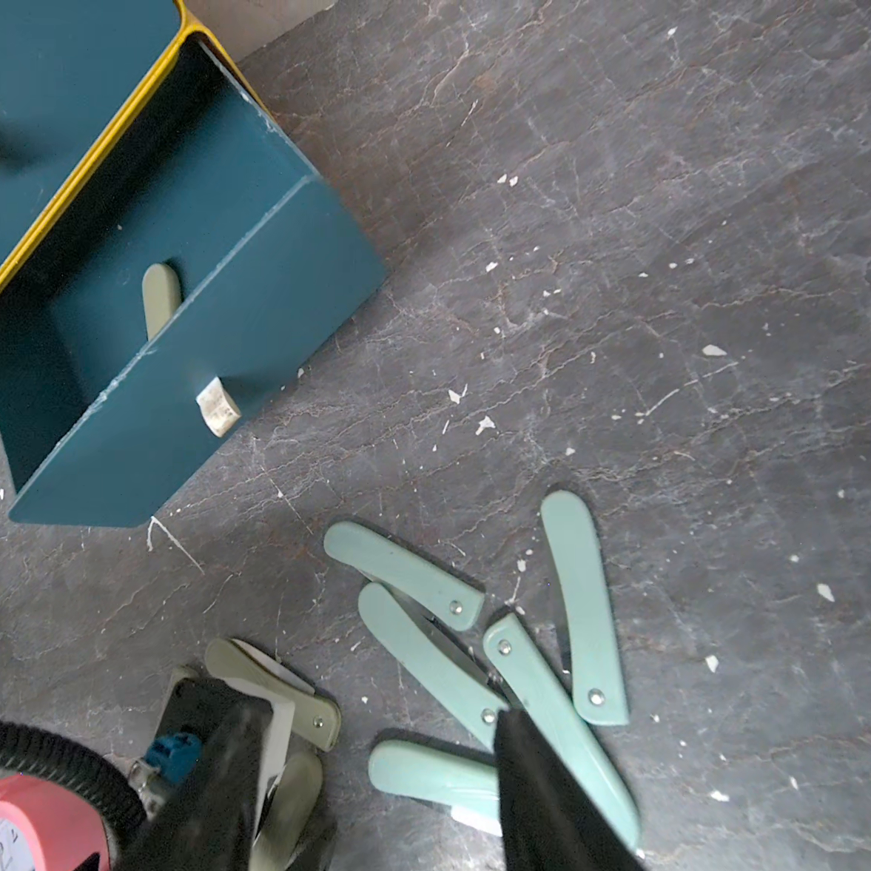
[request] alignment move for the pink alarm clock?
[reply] Left by 8.5 in; down by 9.8 in
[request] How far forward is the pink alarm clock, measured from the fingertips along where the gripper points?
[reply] 4.4 in
